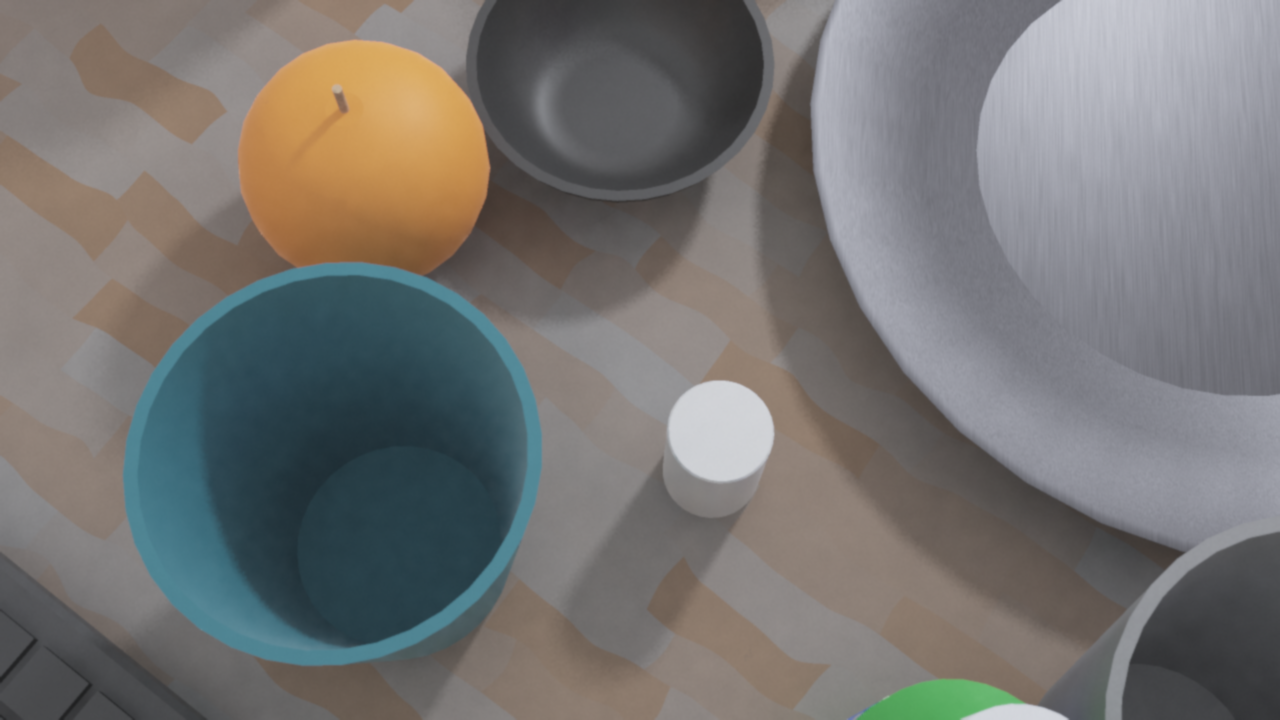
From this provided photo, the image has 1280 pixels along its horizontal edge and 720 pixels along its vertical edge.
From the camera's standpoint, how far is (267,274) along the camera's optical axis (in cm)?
40.6

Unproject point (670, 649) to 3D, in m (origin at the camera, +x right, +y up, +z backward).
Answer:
(0.008, -0.077, -0.372)

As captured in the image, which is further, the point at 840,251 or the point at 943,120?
the point at 943,120

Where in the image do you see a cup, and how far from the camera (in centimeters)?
(335, 467), 38.1 centimeters

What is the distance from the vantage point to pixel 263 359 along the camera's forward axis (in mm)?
322

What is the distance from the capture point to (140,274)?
40.6 cm

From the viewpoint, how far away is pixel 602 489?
38.6cm

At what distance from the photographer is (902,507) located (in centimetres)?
38.6

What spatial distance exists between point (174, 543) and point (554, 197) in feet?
0.542

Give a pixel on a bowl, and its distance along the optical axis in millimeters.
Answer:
(620,90), 423 millimeters

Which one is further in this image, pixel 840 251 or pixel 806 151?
pixel 806 151

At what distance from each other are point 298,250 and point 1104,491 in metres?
0.221

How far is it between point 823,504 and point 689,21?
0.498 ft

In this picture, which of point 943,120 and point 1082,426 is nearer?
point 1082,426

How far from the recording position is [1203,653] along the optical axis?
35.1cm

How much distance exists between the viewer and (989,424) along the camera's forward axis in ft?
1.220

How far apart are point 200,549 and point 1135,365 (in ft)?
0.843

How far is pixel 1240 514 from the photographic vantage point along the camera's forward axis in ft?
1.206

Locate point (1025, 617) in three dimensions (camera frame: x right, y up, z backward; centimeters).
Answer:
(10.4, -7.0, -37.6)
